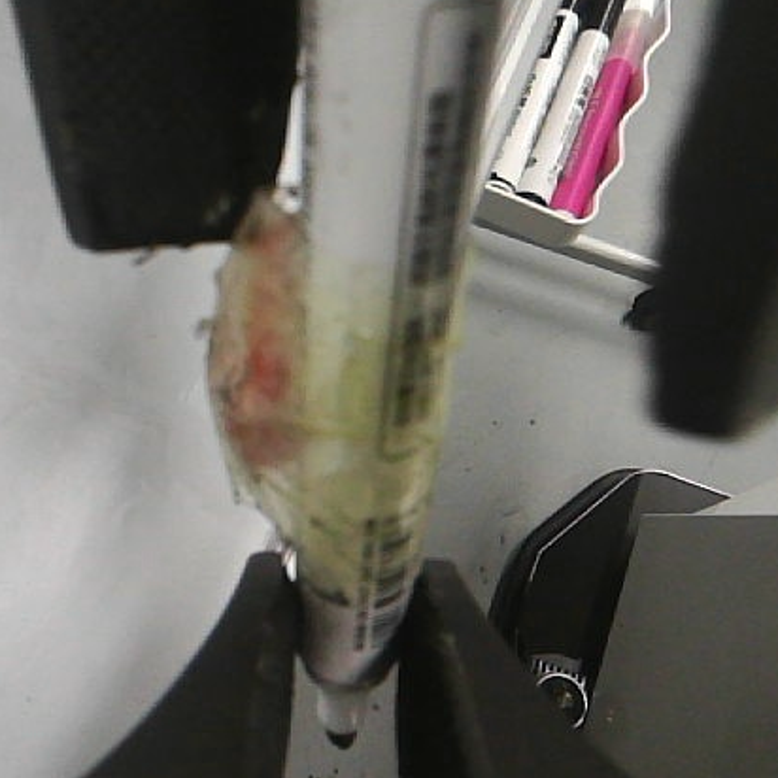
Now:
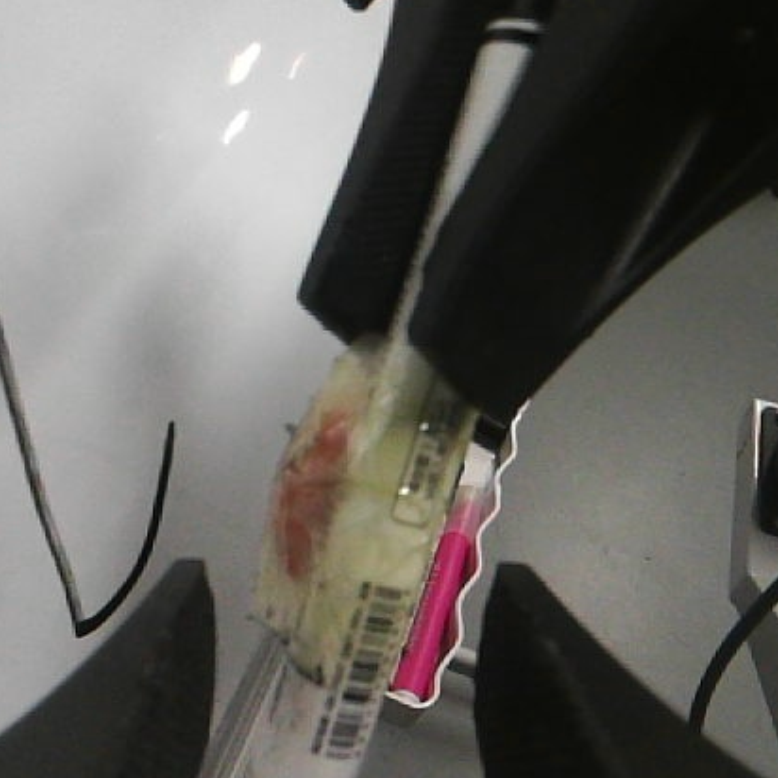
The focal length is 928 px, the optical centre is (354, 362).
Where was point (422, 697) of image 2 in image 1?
[578, 215]
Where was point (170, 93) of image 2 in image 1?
out of view
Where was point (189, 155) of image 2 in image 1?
out of view
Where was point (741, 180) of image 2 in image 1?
moved
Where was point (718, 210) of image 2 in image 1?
moved
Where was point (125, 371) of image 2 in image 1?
out of view
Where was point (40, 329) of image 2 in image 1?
out of view
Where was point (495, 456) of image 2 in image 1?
out of view
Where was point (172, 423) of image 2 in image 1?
out of view
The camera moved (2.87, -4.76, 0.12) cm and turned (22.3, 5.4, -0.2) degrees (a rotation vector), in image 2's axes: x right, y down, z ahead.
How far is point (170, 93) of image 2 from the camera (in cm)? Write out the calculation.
Same point in image 1: out of view, so can't triangulate
Depth by eye ~ 25.3 cm
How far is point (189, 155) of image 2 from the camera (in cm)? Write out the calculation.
Same point in image 1: out of view, so can't triangulate
Depth by eye ~ 25.7 cm
